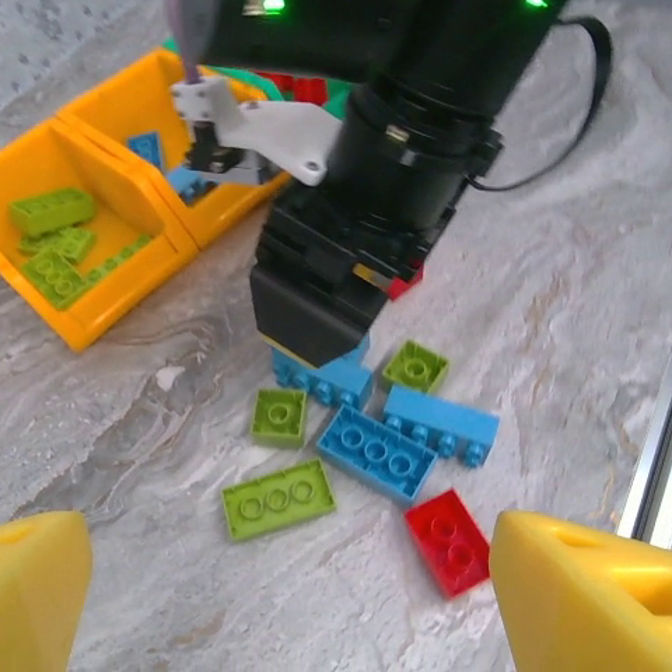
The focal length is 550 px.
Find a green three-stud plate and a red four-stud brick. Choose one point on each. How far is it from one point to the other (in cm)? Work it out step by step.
Green three-stud plate: at (277, 499), depth: about 33.0 cm
Red four-stud brick: at (447, 541), depth: about 28.8 cm
Gap across the image: about 9.0 cm
Depth gap = 33.0 - 28.8 = 4.2 cm
Total distance = sqrt(gap across the image^2 + depth gap^2) = sqrt(9.0^2 + 4.2^2) = 9.9 cm
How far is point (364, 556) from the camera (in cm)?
31.1
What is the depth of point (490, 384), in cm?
35.8
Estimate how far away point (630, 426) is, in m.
0.329
